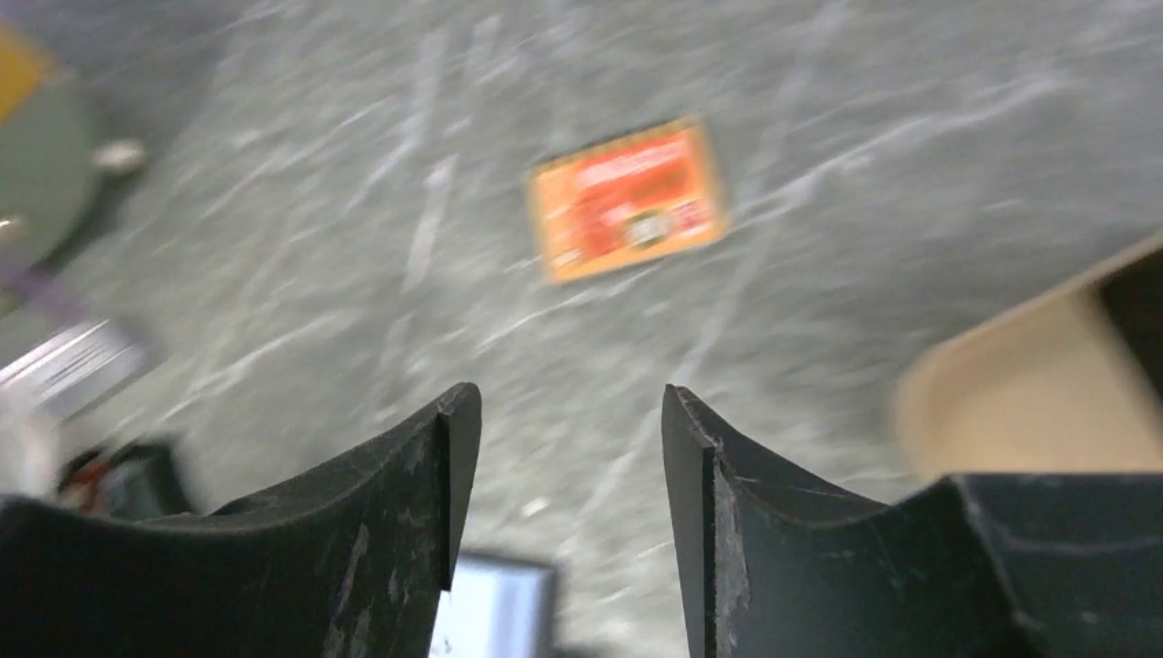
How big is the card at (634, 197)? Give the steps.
Real size ≈ 11.5 cm
Opposite edges: (534, 226), (716, 175)
Size in the image = sqrt((716 - 534)^2 + (226 - 175)^2) = 189 px
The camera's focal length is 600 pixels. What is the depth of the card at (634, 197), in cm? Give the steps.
Depth = focal length * real size / size in the image = 600 * 11.5 / 189 = 36.5 cm
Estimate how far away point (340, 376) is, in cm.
38.6
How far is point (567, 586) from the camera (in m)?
0.319
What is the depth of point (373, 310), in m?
0.392
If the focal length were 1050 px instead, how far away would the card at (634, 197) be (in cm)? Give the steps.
Depth = focal length * real size / size in the image = 1050 * 11.5 / 189 = 63.9 cm
